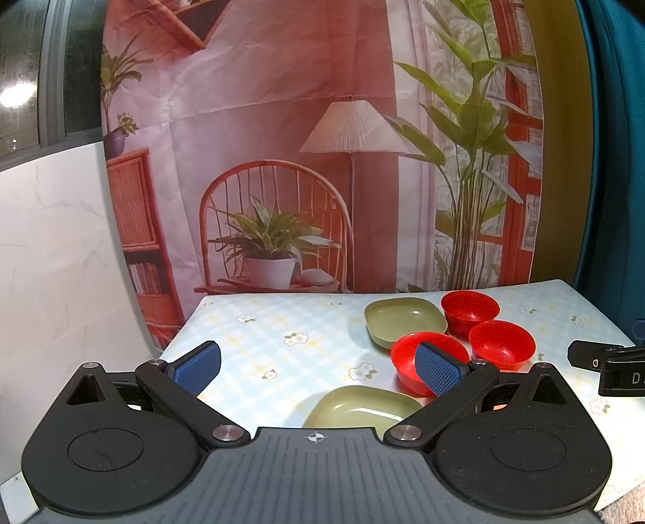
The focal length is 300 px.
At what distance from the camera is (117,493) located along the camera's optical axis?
3.4cm

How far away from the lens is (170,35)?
56.1cm

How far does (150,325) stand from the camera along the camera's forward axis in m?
0.966

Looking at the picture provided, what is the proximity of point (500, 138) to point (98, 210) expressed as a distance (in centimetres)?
125.6

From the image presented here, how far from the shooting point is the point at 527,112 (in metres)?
0.525

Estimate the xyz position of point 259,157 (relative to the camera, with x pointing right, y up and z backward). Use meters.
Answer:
(-0.138, 0.276, -0.687)

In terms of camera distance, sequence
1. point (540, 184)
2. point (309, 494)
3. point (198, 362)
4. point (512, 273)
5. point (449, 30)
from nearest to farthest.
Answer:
point (309, 494) < point (198, 362) < point (449, 30) < point (540, 184) < point (512, 273)

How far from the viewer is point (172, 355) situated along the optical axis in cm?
52.5

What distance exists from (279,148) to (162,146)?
34.0 cm

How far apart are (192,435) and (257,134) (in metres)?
0.714

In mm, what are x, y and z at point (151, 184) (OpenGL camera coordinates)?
(-470, 251, -747)

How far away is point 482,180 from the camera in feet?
2.043

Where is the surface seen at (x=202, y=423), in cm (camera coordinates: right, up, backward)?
(-2.7, -3.6, -6.3)

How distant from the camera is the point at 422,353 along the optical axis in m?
0.127

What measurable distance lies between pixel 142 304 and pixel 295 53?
0.917 m

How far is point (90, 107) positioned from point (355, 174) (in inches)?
42.35

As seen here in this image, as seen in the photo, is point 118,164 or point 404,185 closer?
point 404,185

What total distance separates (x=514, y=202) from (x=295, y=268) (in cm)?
60.1

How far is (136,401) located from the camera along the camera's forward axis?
8.3 cm

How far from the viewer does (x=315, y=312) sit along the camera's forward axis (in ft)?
2.105

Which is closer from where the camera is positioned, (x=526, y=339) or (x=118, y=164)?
(x=526, y=339)

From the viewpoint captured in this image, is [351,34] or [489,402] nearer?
[489,402]

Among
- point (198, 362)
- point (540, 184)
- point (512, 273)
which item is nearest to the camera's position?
point (198, 362)
